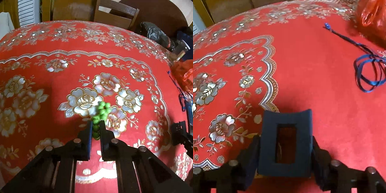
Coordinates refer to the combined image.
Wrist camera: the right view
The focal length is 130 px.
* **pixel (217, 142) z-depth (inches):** 5.7
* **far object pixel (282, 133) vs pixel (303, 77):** pixel (303, 77)
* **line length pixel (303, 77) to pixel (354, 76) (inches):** 3.1
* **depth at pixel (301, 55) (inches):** 8.2
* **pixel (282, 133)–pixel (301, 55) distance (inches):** 5.3
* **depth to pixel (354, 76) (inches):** 6.8
